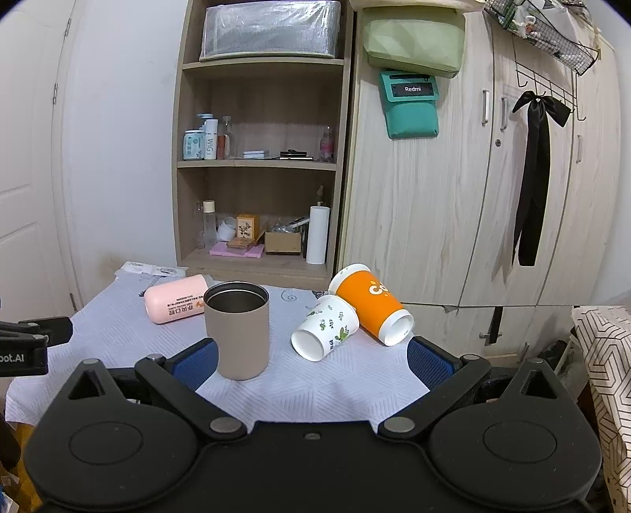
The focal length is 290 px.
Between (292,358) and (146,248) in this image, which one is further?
(146,248)

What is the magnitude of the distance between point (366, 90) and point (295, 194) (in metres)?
0.50

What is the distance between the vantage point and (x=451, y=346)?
90.6 centimetres

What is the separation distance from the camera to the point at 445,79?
57.6cm

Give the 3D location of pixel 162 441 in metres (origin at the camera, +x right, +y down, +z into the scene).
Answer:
(-0.031, 0.034, 0.047)

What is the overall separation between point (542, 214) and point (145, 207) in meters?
1.46

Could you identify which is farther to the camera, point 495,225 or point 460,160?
point 495,225

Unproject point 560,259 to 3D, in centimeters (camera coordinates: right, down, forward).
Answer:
(89.9, -5.4, 78.0)

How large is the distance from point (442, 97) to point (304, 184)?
0.57 m

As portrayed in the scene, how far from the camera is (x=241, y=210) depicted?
1066mm

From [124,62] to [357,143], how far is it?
3.840 feet

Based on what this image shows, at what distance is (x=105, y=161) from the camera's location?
40.97 inches

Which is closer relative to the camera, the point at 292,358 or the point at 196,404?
the point at 196,404

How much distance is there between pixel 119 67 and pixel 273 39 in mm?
881

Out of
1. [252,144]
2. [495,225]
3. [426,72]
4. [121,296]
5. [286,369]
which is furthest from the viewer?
[252,144]

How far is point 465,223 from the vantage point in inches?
28.73

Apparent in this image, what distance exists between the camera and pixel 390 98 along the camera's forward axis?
1.892ft

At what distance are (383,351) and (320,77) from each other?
82.8 cm

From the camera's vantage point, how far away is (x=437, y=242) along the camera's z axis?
0.76m

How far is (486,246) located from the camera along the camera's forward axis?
755 millimetres

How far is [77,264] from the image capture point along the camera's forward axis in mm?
1212

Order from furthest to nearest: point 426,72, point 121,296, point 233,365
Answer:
1. point 426,72
2. point 121,296
3. point 233,365

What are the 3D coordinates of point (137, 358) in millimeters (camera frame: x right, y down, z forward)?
(-242, 117, 340)
